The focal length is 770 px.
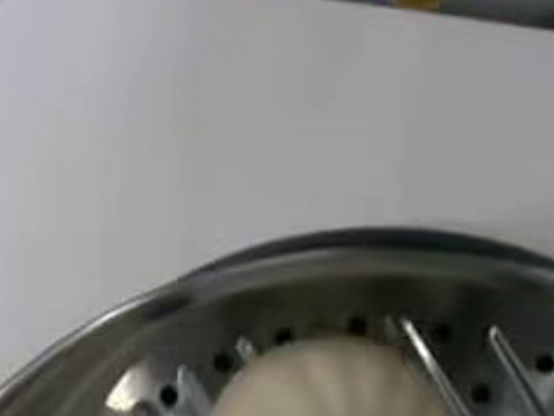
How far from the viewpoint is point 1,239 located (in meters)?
0.42

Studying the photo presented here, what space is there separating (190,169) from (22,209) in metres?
0.10

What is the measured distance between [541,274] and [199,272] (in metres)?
0.09

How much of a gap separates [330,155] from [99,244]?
5.26 inches

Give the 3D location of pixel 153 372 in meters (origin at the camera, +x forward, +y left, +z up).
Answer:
(0.264, 0.043, -0.058)

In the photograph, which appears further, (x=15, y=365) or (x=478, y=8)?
(x=478, y=8)

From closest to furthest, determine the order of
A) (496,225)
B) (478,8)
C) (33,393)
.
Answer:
(33,393), (496,225), (478,8)

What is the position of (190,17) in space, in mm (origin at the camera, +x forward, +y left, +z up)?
(414, 45, 98)

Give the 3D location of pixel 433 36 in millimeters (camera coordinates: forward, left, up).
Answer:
(399, -80, 86)

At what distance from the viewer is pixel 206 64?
0.41 meters

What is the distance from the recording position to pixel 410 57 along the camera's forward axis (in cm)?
40.0

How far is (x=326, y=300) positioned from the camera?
255 mm

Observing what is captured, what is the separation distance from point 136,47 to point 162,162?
0.201 ft

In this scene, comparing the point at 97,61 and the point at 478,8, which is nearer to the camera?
the point at 97,61

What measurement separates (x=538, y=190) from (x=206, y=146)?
0.17 meters

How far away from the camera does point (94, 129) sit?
41.9cm

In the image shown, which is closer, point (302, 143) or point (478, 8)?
point (302, 143)

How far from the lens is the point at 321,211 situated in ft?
1.33

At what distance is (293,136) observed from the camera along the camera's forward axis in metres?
0.41

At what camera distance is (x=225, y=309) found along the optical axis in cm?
25.8

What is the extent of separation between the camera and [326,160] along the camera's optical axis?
1.327ft

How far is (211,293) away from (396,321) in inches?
2.63

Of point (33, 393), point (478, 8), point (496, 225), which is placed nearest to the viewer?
point (33, 393)
